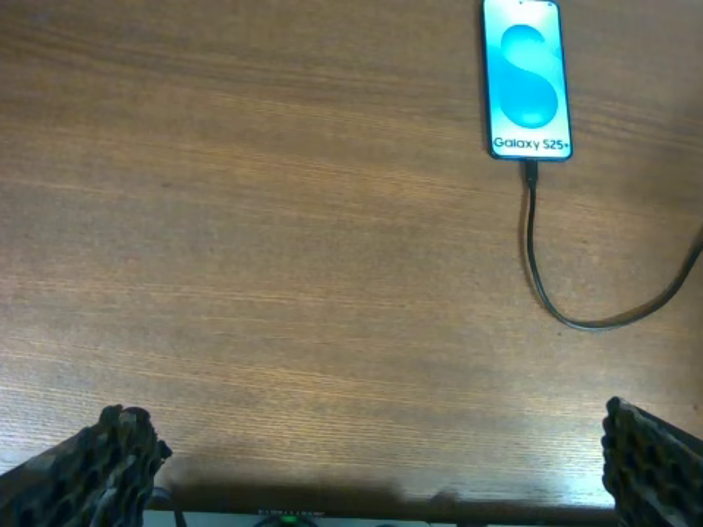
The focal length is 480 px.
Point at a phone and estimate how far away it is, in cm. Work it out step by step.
Position in the image: (525, 59)
Opposite edges: (487, 82), (566, 78)
Span in pixels = sqrt((566 - 487)^2 + (82 - 78)^2) = 79 px
Real span: about 7.5 cm
Distance = focal length * real span / span in pixels = 480 * 7.5 / 79 = 45.6 cm
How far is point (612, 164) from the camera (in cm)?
43.3
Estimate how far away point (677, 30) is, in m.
0.470
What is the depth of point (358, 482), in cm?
35.5
